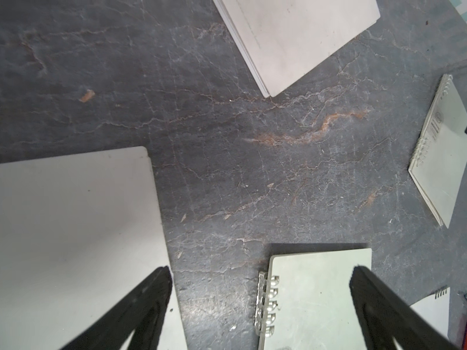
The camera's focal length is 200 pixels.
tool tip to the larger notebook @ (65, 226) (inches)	4.3
